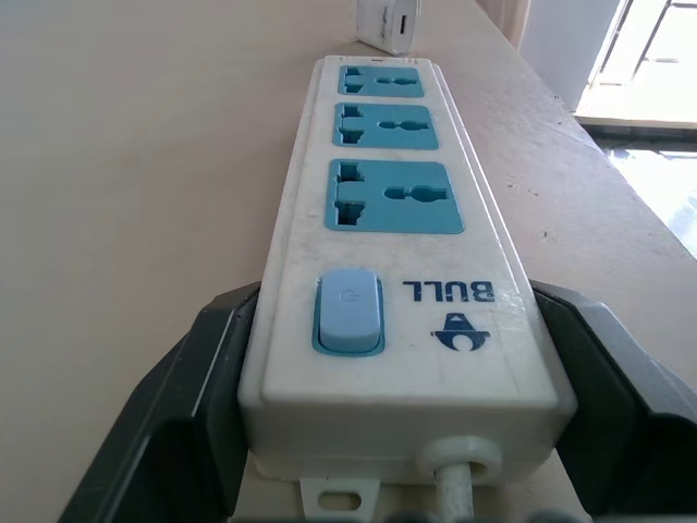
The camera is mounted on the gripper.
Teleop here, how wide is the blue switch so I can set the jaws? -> approx. 12 mm
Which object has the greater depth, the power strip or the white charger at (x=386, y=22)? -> the white charger
